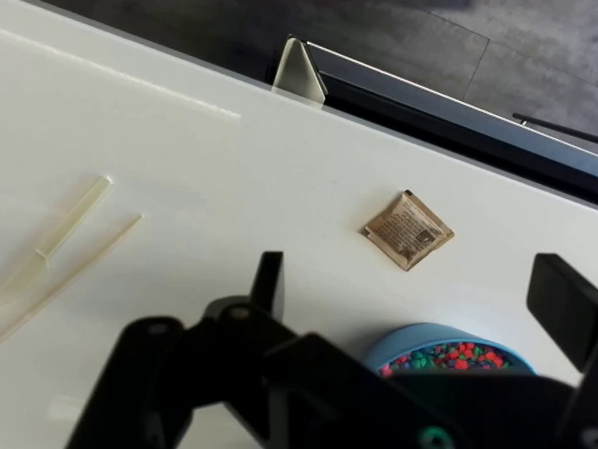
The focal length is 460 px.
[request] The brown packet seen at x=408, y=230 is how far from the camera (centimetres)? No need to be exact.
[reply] About 37 centimetres
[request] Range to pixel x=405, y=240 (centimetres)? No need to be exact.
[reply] About 37 centimetres
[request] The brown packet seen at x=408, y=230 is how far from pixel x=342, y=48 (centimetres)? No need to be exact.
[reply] About 88 centimetres
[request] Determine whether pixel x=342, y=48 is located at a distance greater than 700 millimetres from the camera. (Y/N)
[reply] Y
